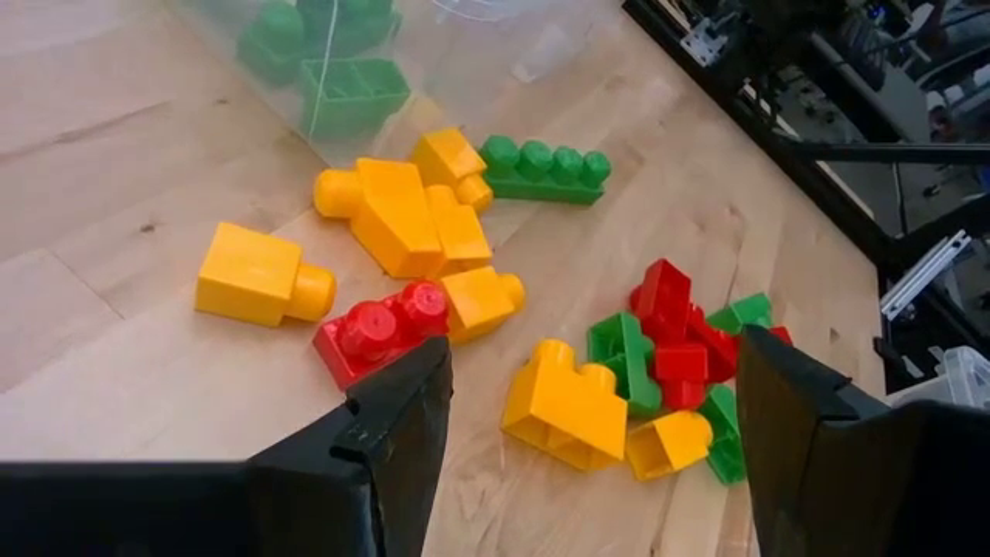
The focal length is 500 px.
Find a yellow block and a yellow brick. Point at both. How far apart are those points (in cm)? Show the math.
Yellow block: pixel (259, 285), depth ≈ 22.6 cm
Yellow brick: pixel (486, 294), depth ≈ 29.4 cm
Difference in the image plane ≈ 10.1 cm
Depth difference = 29.4 - 22.6 = 6.8 cm
Total distance = √(difference in the image plane² + depth difference²) = √(10.1² + 6.8²) = 12.2 cm
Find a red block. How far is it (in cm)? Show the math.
Location: (362, 339)
Edges: (324, 361), (443, 295)
Span in the image = √((443 - 324)² + (361 - 295)²) = 136 px
Actual span ≈ 6.8 cm
Distance from the camera = focal length · actual span / span in the image = 500 · 6.8 / 136 = 25.0 cm
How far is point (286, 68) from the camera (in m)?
0.282
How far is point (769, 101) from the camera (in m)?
0.743
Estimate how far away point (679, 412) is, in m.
0.322
